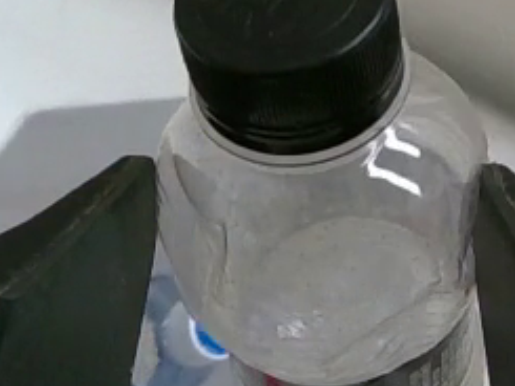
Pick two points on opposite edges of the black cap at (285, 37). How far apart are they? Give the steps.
Physical size ≈ 3.0 cm
Endpoints: (186, 62), (396, 10)
Apparent size = √((396 - 186)² + (62 - 10)²) = 216 px
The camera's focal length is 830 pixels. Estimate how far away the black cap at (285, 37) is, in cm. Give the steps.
Distance from the camera = focal length × physical size / apparent size = 830 × 3.0 / 216 = 11.5 cm
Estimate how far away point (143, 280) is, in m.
0.138
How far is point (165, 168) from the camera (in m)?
0.138
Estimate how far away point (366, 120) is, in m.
0.121
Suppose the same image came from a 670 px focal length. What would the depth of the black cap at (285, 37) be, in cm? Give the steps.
Distance from the camera = focal length × physical size / apparent size = 670 × 3.0 / 216 = 9.3 cm
